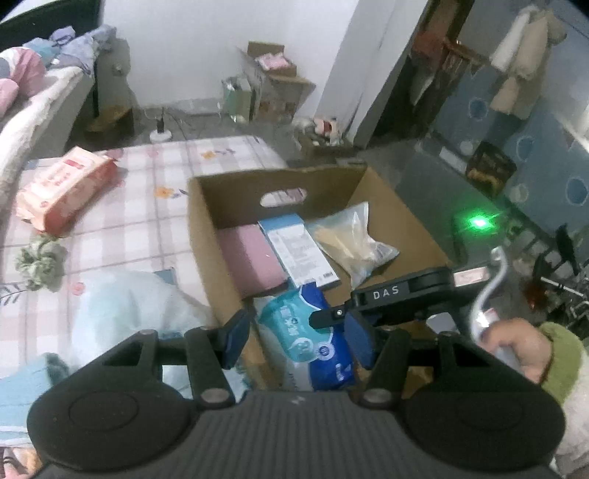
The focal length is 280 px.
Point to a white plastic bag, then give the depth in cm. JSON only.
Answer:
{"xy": [122, 306], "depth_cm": 18.7}

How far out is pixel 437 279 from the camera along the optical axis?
0.19 m

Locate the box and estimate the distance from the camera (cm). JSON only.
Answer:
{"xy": [276, 177], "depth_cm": 35.7}

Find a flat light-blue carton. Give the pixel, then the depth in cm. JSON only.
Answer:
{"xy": [298, 251], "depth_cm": 39.0}

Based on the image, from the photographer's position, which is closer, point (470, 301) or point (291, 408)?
point (291, 408)

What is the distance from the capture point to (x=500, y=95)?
1.10 m

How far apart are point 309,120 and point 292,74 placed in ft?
1.05

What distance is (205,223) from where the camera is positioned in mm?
255

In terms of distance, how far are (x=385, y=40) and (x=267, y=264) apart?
1496mm

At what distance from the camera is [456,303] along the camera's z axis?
0.676ft

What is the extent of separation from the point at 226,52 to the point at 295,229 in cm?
167.3

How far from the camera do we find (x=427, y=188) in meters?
1.17

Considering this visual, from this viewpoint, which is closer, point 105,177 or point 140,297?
point 140,297

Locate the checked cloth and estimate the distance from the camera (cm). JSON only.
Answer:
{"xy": [154, 220], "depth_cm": 37.7}

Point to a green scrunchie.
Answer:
(40, 261)

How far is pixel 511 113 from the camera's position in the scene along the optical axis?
1140 mm

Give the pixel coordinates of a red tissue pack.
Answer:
[66, 188]

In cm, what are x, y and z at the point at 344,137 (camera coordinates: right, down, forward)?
(28.6, -71.7, 160.6)

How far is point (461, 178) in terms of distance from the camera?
1.04m

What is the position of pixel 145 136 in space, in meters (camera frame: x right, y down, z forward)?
(-0.834, -0.629, 1.233)

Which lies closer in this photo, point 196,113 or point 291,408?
point 291,408

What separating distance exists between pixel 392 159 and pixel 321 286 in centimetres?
168.8

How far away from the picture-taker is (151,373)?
0.207 feet
